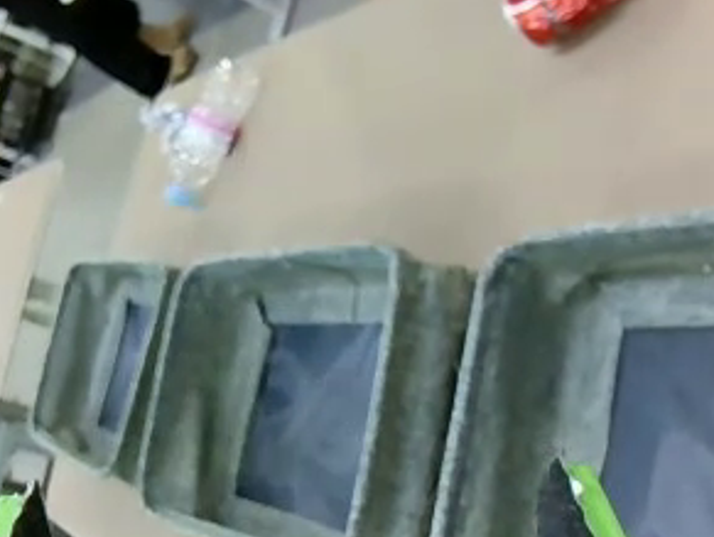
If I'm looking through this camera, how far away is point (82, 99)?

4604 mm

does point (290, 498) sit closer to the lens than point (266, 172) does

yes

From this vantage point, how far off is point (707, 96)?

493 mm

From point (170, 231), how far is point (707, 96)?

699 mm

